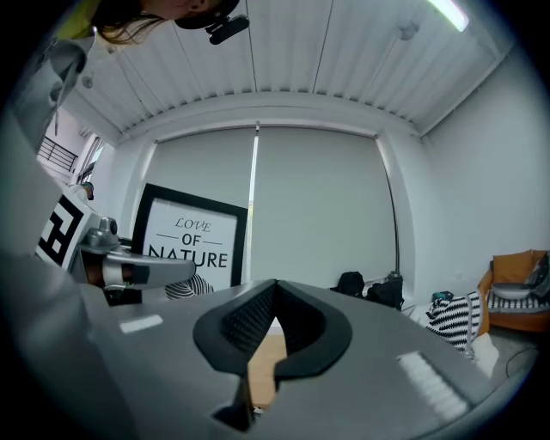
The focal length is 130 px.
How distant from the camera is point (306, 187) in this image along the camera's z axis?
52.75 inches

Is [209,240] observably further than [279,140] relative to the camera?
No

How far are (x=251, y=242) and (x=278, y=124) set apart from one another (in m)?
1.514

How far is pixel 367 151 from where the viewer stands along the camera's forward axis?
145.7 cm

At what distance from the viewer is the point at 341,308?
0.191 ft

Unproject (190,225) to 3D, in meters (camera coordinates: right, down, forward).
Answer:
(-0.116, 0.012, 0.156)

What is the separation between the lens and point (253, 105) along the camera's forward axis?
1318 mm

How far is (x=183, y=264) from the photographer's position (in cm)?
13.0

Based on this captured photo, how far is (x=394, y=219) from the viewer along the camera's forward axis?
4.239 ft

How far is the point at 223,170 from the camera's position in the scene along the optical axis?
4.558 ft

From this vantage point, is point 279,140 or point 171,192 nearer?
point 171,192

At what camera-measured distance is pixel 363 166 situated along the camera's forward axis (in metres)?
1.408

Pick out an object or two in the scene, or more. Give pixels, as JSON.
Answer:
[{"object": "tan bench", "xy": [262, 369]}]

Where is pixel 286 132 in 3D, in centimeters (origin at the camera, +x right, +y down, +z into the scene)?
(12.8, -107.7, 148.8)

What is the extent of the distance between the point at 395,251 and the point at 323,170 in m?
1.331

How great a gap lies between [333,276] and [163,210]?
1.389 meters

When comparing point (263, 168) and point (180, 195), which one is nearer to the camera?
point (180, 195)

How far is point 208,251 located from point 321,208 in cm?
127.1
